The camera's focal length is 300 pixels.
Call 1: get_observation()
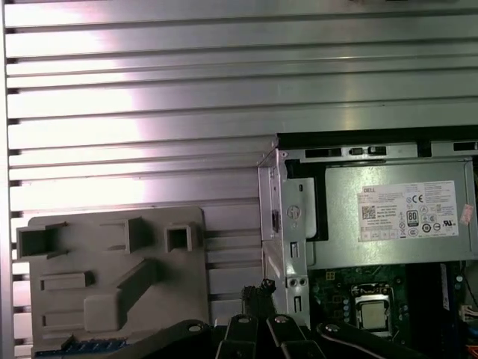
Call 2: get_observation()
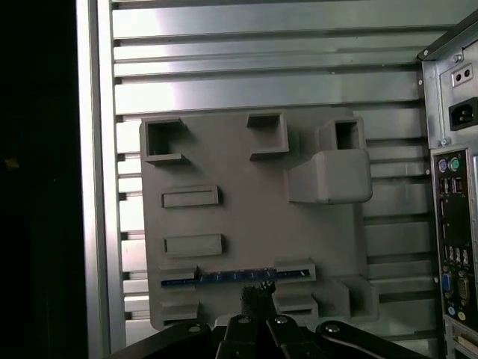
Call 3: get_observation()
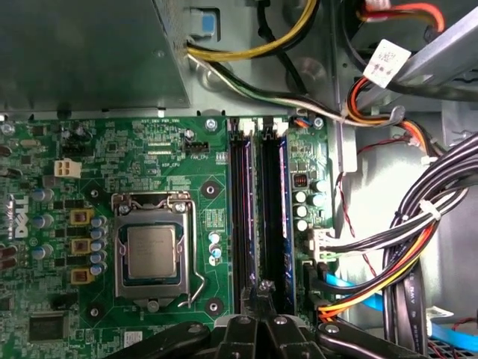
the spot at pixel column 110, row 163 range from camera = 19 cm
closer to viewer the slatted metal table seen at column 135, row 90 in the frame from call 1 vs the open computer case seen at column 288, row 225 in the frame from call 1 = the open computer case
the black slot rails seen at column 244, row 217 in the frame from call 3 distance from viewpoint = 19 cm
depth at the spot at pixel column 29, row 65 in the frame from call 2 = 108 cm
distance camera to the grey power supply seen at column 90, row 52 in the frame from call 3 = 13 cm
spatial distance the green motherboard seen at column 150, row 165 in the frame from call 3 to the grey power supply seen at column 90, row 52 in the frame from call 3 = 8 cm
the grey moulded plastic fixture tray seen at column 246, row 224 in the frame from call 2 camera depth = 29 cm
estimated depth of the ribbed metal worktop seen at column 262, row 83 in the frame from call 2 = 30 cm
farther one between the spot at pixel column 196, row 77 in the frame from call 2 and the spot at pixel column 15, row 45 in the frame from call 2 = the spot at pixel column 15, row 45 in the frame from call 2
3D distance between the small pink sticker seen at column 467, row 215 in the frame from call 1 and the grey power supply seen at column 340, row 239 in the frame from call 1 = 10 cm
